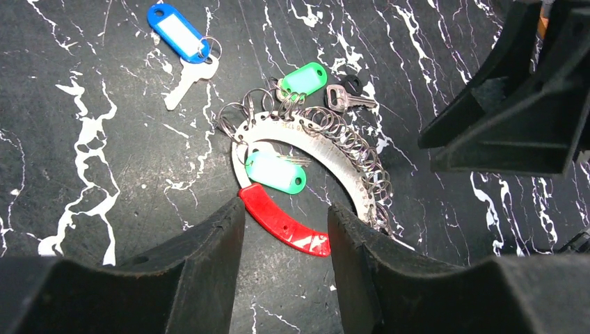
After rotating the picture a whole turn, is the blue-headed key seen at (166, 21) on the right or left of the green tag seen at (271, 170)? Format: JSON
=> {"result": "left"}
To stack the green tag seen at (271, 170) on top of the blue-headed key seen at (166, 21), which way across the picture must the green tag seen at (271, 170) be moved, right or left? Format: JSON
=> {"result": "left"}
